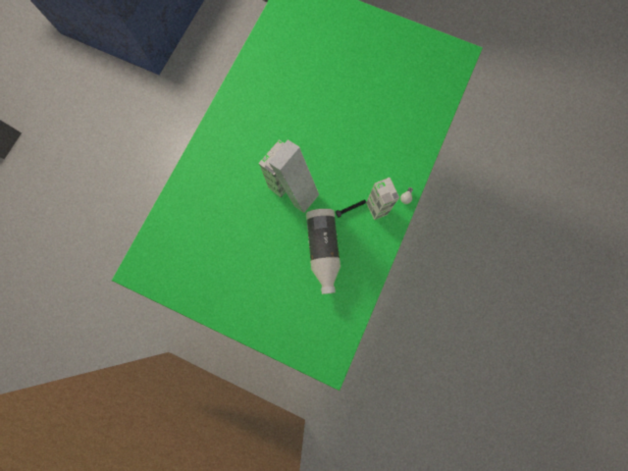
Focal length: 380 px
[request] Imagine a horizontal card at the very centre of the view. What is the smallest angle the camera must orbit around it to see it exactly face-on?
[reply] about 12 deg
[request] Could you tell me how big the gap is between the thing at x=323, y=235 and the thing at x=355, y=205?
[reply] about 0.8 cm
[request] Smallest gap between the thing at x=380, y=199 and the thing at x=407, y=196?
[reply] about 4.2 cm
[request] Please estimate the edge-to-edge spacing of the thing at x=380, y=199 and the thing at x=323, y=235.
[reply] about 8.5 cm
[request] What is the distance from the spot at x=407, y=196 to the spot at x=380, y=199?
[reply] about 13.2 cm
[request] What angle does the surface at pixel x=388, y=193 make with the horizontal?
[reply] about 0 deg
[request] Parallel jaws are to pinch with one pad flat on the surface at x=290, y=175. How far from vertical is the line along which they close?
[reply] about 76 deg
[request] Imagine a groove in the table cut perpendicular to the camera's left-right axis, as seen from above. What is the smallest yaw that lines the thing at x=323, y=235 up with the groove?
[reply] about 4 deg
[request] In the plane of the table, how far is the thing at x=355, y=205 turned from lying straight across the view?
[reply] about 25 deg
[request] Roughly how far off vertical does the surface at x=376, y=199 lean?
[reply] about 1 deg
